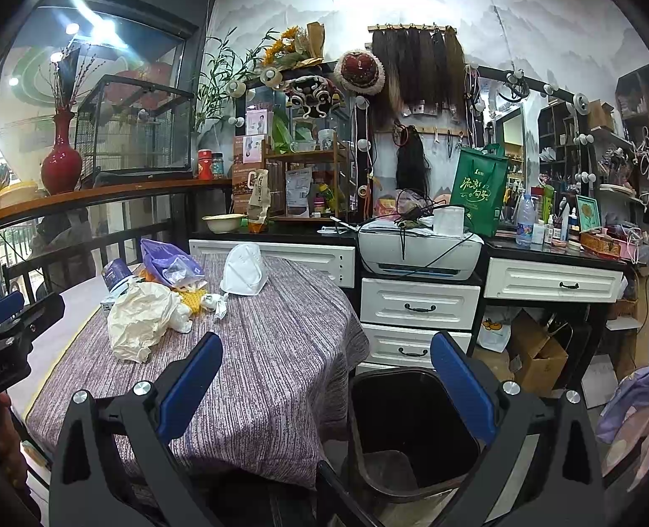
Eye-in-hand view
which farther the spot at (146,232) vs the spot at (480,236):
the spot at (146,232)
the spot at (204,101) distance to camera:
125.7 cm
camera-to-spot at (456,251) distance:
73.5 cm
the spot at (417,110) depth value:
100.3 cm
distance from camera to the spot at (291,212):
116.3 cm
the spot at (230,234) distance from viewpoint:
104.3 cm
line length the spot at (480,236) to the spot at (230,234):
99.6 cm
